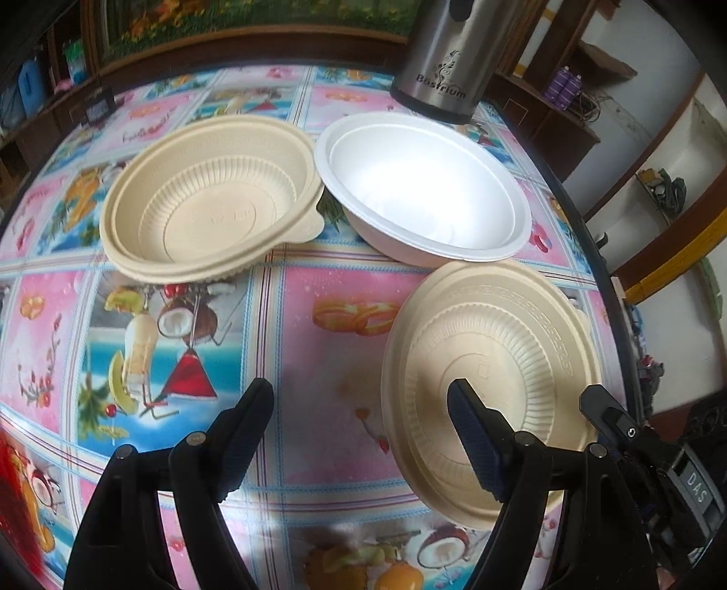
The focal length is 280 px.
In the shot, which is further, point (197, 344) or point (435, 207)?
point (435, 207)

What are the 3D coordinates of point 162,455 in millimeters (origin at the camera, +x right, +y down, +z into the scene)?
(-61, 46, 61)

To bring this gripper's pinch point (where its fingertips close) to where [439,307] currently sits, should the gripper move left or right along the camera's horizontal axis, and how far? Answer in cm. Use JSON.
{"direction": "right", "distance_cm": 4.3}

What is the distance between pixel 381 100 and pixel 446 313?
31.2cm

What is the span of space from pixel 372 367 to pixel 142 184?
0.198 metres

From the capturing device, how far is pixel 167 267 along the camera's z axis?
0.335 feet

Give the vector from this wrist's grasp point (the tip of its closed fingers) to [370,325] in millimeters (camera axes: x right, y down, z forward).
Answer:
(6, -24, 32)

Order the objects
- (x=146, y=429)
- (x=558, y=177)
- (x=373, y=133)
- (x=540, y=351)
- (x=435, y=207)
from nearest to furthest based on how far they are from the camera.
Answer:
1. (x=146, y=429)
2. (x=540, y=351)
3. (x=373, y=133)
4. (x=435, y=207)
5. (x=558, y=177)

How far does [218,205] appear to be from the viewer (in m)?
0.177

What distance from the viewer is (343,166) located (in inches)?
6.72

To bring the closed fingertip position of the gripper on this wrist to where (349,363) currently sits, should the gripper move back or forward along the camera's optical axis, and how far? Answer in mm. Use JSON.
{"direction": "forward", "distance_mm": 21}

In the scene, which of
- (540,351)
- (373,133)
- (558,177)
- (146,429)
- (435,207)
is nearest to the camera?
(146,429)

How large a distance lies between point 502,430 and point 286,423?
0.102 meters

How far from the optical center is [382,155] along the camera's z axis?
194 mm

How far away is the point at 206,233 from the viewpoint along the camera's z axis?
6.52 inches

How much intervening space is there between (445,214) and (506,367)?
0.126 meters

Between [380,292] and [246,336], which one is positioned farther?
[380,292]

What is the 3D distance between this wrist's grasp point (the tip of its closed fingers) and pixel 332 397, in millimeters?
22

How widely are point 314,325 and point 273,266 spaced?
46mm

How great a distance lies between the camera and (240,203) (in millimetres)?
180

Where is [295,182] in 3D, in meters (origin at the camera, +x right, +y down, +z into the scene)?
(-0.043, -0.083, 0.170)

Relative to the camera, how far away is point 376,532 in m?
0.113

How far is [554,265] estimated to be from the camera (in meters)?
0.225

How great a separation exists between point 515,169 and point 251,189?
0.315 m

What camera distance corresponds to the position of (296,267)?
0.552ft

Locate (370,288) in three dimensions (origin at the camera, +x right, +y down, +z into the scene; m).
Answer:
(0.006, -0.011, 0.173)
